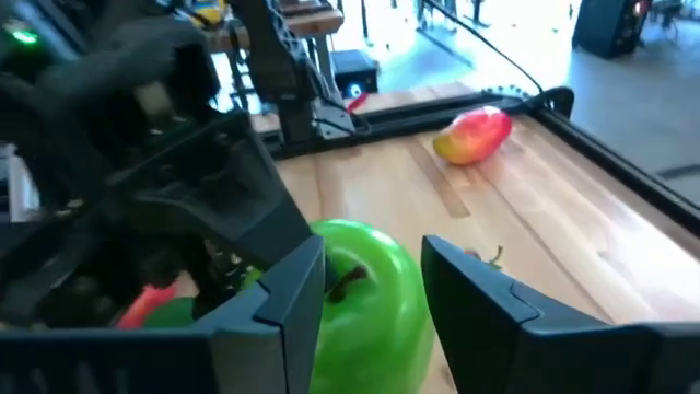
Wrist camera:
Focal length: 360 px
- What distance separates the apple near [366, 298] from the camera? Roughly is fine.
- That's 13cm.
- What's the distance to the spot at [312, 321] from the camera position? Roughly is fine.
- I'd estimate 9cm.
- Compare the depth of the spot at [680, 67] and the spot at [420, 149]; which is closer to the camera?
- That's the spot at [420, 149].
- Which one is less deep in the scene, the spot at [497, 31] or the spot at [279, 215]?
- That would be the spot at [279, 215].
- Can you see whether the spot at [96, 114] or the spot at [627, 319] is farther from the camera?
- Farther: the spot at [627, 319]
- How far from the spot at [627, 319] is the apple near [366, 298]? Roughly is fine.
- Roughly 27cm.
